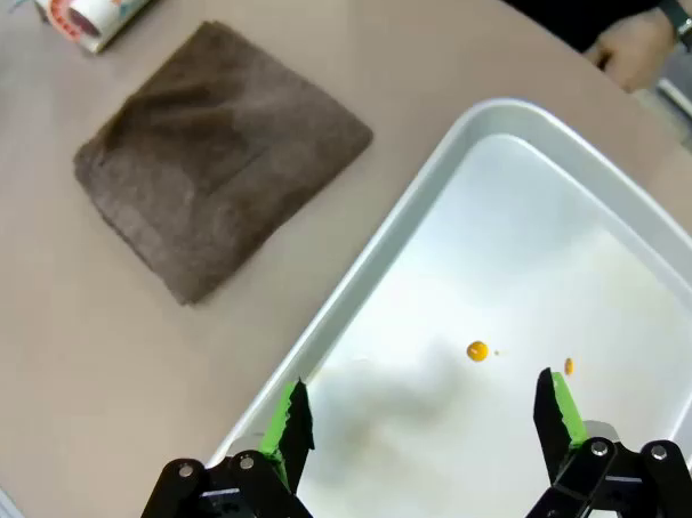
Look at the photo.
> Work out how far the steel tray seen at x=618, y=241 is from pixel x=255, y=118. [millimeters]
Approximately 264mm
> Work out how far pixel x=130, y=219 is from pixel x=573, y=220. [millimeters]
Approximately 293mm
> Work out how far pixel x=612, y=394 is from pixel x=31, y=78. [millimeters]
Approximately 544mm
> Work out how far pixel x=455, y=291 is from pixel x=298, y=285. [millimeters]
Approximately 95mm
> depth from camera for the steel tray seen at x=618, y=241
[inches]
Approximately 9.9in
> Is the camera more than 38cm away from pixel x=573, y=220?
No
